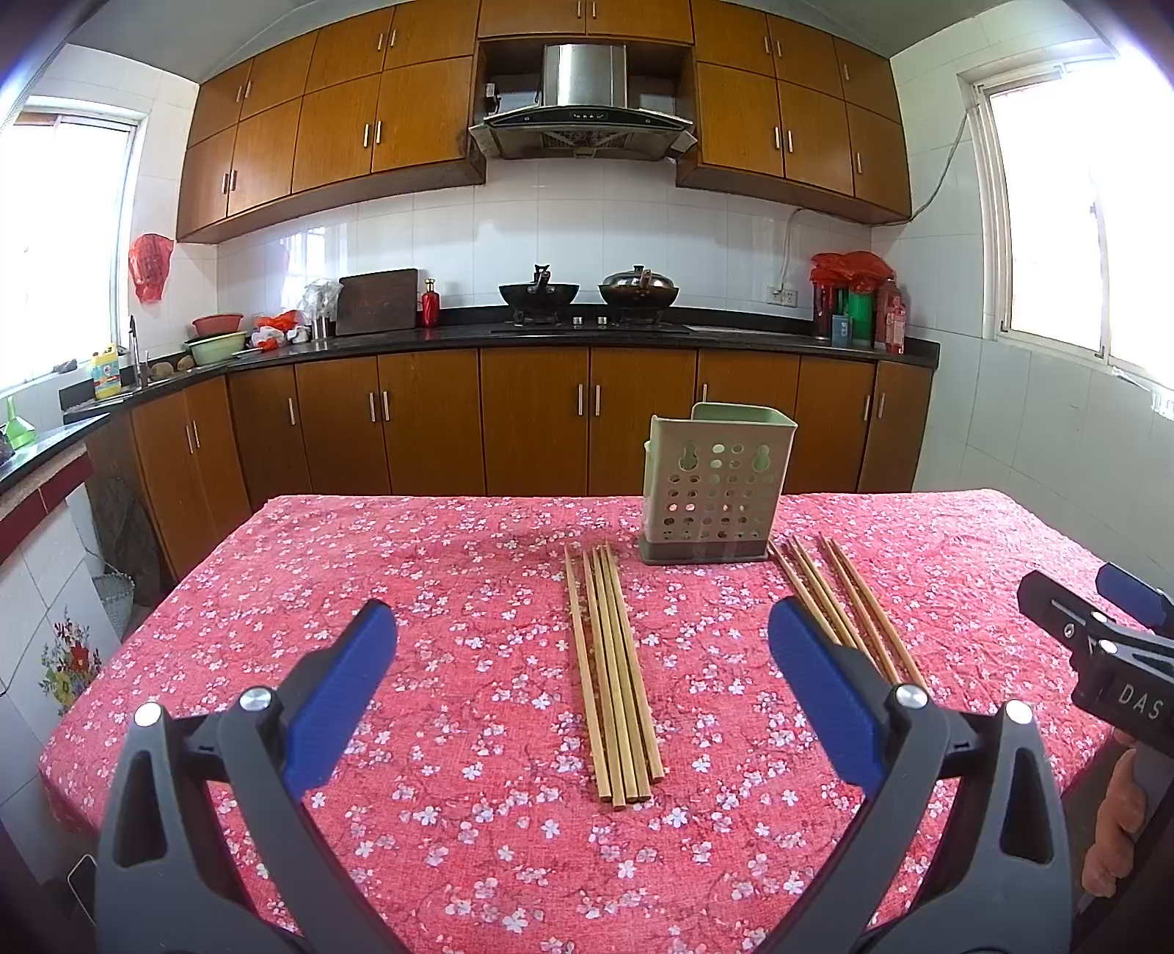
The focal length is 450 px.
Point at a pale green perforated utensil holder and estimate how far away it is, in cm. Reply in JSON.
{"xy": [716, 485], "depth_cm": 39.3}
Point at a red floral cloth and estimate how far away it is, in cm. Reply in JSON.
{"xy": [456, 646], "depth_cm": 30.3}
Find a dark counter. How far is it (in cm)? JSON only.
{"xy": [588, 335], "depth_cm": 147.2}
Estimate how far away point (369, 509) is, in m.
0.51
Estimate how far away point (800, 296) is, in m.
1.97
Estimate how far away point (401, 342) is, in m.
1.47
